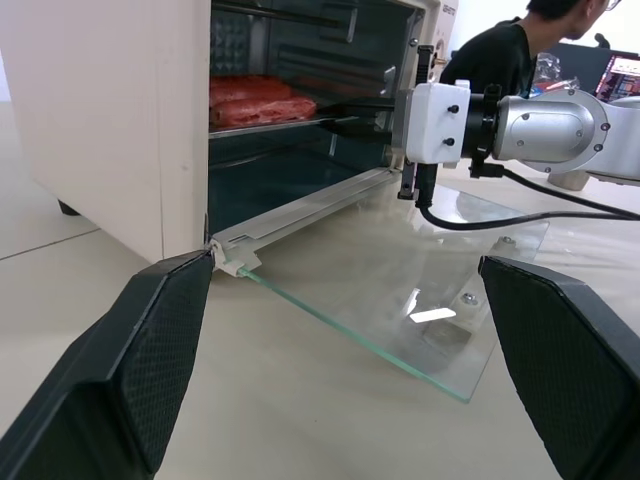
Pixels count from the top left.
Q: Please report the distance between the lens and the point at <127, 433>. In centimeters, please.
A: 6.0
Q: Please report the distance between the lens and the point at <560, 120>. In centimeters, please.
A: 26.5
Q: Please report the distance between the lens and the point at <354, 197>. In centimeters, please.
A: 30.7
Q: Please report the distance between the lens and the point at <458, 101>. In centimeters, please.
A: 26.4
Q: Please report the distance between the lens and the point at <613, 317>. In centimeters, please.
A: 6.7
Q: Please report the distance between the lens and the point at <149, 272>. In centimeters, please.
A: 7.8
